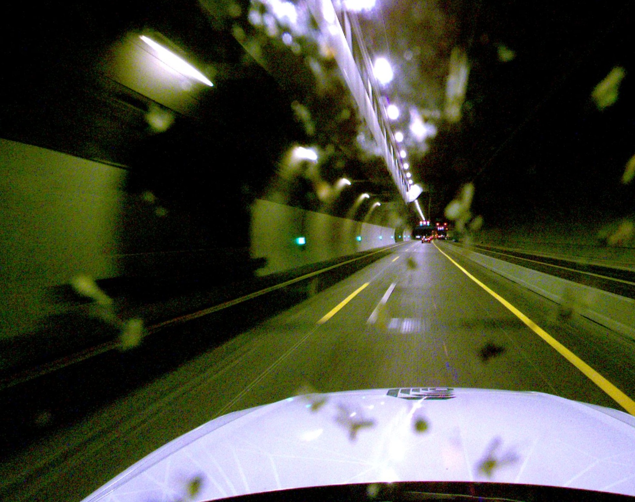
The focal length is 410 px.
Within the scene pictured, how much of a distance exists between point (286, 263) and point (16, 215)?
41.8ft

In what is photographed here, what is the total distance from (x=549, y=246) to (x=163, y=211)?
2788 centimetres

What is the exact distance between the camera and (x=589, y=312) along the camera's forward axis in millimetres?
6311

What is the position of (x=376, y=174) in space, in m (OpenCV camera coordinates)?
(3.58, -4.38, 23.61)

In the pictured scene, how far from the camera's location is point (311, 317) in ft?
27.1

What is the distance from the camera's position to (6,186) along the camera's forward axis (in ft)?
25.1

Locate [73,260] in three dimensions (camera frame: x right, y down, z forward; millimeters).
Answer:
(-4339, 145, 8988)

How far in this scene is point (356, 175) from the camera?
2399 centimetres

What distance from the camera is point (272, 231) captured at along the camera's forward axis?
18.9m

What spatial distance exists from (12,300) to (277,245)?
12114 millimetres

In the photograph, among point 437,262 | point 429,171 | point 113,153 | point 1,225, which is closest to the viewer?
point 1,225

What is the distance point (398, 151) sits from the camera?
91.4 ft

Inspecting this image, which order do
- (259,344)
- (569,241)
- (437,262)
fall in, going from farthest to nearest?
(569,241) → (437,262) → (259,344)

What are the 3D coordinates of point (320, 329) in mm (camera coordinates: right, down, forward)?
(133, 1298, 7132)

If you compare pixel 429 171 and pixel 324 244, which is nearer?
pixel 324 244

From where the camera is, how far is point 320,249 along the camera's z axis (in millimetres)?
26853

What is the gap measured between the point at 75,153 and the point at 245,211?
8287 mm

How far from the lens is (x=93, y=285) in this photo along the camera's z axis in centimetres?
921

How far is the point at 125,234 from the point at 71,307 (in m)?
3.45

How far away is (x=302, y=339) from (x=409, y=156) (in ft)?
87.0

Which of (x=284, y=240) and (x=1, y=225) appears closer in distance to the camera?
(x=1, y=225)

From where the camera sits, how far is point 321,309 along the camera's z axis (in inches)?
360

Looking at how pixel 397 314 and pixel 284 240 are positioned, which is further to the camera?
pixel 284 240
